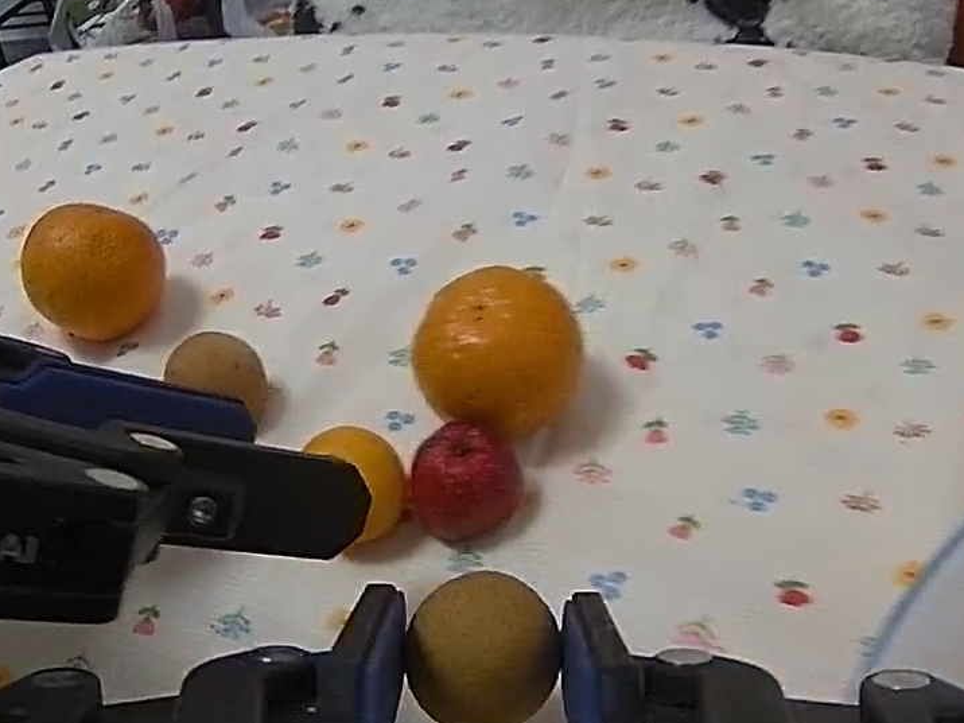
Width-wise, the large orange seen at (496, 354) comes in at 4 centimetres.
